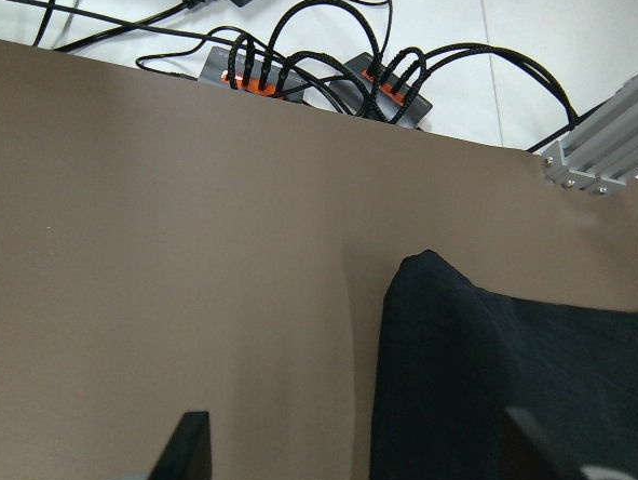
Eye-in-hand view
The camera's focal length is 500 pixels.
In terms of distance to the camera, between the point at 259,157 and the point at 425,124 the larger belongs to the point at 425,124.
The distance of the point at 132,302 from the point at 325,203 is about 140mm.
In camera coordinates, the point at 0,425 has a depth of 239mm.
The 3D distance between the point at 51,60 and the point at 425,124 comes to 322mm.
From the viewpoint of this photo, the point at 51,60 is 334mm away.
